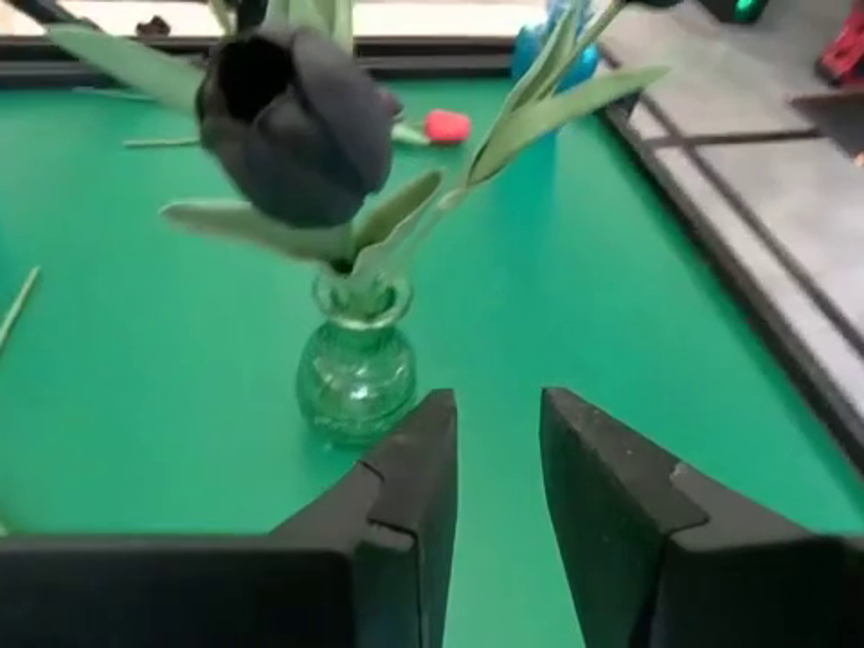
Would cropping away the left half of this picture keep the long leaf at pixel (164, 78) in view?
(a) yes (b) no

b

Using clock directions with 12 straight ahead, is the near-black flower at pixel (292, 110) nearer 3 o'clock or 9 o'clock for someone behind the camera facing the same way?
(a) 3 o'clock (b) 9 o'clock

b

If the camera's far clipping plane were pulled steadily inward, which of the near-black flower at pixel (292, 110) or the green vase would get clipped first?
(a) the green vase (b) the near-black flower

a

Would you need to add to the long leaf's x-coordinate to reach the centre's x?
(a) yes (b) no

a

If you read the image row by row starting at the top edge, which of the green vase or the long leaf comes up first?
(a) the green vase (b) the long leaf

b

